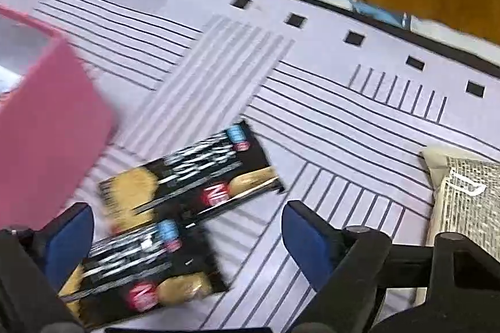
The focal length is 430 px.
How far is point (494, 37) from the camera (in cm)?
82.7
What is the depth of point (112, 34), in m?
0.395
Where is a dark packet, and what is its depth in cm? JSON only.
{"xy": [207, 177], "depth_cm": 27.4}
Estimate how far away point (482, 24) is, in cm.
85.2
